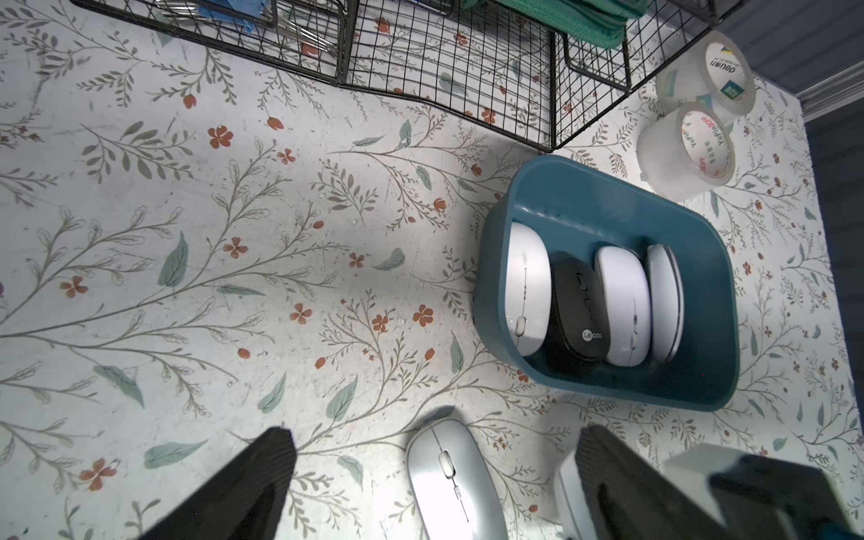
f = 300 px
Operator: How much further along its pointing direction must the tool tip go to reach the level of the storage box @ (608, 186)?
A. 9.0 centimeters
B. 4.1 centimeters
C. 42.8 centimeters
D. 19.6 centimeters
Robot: D
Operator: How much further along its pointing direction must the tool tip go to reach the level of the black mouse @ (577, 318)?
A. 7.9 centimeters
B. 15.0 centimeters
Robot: B
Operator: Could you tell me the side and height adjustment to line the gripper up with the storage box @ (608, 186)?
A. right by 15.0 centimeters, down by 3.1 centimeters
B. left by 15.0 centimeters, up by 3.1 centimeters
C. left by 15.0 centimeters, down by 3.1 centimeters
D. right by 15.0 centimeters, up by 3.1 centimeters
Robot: D
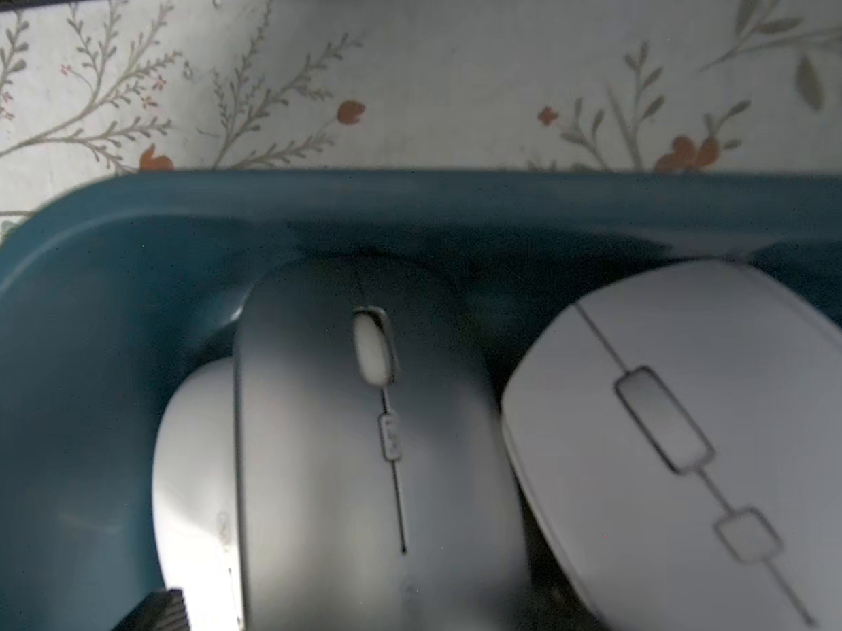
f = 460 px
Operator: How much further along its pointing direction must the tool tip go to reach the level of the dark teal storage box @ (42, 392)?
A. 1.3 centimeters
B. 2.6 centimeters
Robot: A
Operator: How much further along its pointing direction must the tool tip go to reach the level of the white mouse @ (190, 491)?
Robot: 2.3 centimeters
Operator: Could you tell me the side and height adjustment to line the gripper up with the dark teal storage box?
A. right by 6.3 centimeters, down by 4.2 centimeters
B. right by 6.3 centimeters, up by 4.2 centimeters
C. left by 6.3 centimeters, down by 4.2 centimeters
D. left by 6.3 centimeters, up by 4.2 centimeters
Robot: D
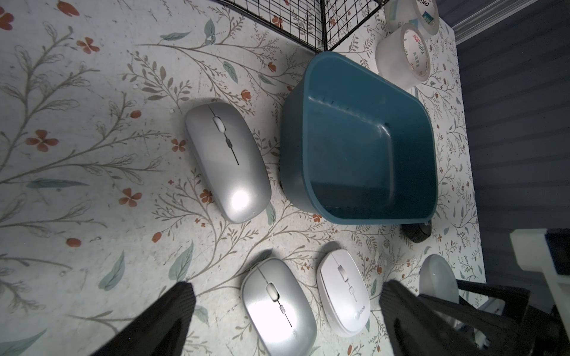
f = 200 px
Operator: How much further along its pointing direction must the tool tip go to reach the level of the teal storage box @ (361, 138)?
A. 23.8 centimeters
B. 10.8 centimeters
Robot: A
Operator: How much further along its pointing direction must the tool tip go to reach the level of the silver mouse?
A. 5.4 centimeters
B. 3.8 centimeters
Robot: A
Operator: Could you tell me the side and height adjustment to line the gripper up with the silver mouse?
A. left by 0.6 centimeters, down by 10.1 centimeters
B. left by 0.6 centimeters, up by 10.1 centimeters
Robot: A
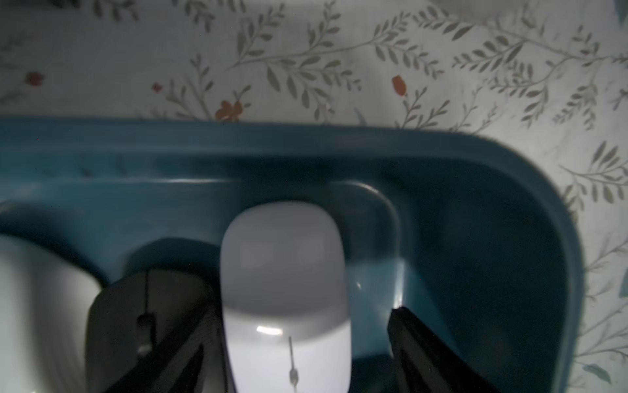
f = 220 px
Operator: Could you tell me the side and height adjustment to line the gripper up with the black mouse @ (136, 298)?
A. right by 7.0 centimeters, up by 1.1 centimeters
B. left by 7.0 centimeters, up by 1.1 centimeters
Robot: B
